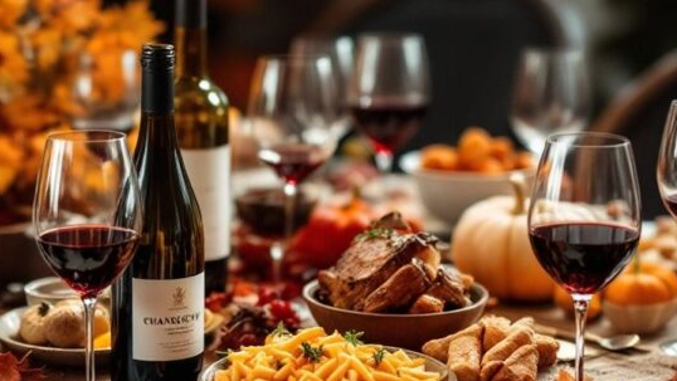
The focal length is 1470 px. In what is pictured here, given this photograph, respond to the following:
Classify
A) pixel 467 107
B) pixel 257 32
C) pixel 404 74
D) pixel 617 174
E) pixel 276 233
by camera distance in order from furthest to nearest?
pixel 257 32, pixel 467 107, pixel 404 74, pixel 276 233, pixel 617 174

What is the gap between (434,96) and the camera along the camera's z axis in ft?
11.0

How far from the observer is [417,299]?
1625mm

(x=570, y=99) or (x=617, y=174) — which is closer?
(x=617, y=174)

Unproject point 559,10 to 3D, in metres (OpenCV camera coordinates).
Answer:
(0.47, -0.38, 3.16)

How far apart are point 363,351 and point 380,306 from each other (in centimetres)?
18

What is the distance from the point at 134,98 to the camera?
218cm

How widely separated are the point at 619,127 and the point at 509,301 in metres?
0.88

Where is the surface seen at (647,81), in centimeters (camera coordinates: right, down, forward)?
(57, -20, 272)

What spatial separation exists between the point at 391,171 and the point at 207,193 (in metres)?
1.41

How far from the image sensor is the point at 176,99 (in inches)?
71.1

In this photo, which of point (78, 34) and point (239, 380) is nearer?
point (239, 380)

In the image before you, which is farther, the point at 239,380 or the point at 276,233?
the point at 276,233

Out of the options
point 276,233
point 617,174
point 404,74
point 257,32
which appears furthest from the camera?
point 257,32

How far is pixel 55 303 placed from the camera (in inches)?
66.1

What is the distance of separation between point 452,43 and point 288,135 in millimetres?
1394

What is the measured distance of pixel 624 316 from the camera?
68.4 inches

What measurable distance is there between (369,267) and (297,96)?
17.3 inches

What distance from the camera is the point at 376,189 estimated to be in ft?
8.34

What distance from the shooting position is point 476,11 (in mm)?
3324

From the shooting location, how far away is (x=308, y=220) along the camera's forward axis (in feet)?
6.67

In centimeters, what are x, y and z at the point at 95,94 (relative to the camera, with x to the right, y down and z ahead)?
(-35, -14, 212)

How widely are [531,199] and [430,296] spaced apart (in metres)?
0.25
